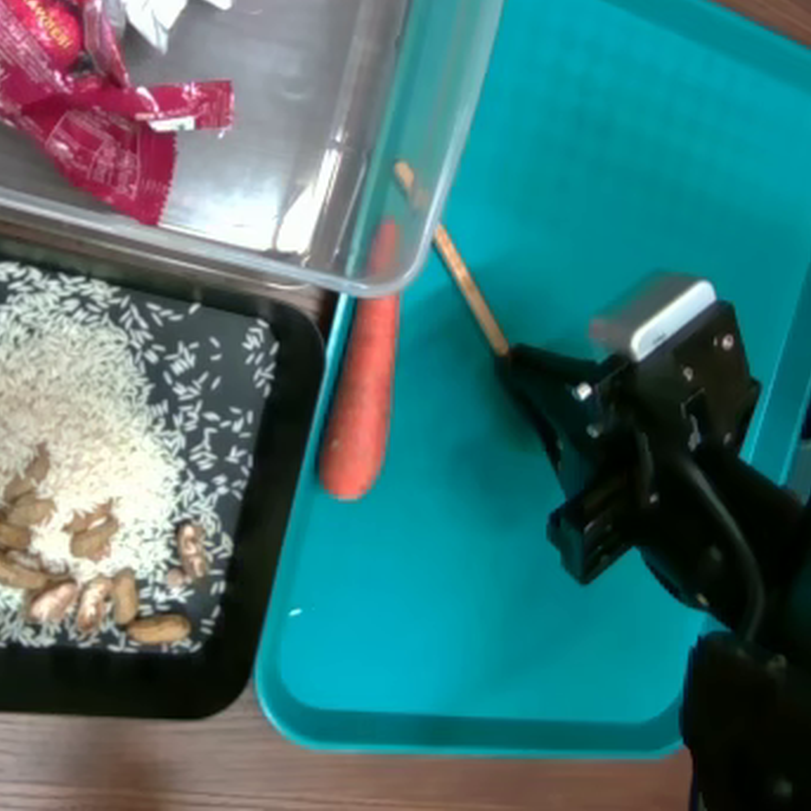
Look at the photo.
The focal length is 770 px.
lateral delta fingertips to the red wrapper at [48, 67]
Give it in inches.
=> 3.9 inches left.
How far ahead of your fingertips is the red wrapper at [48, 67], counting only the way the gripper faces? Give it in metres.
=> 0.231 metres.
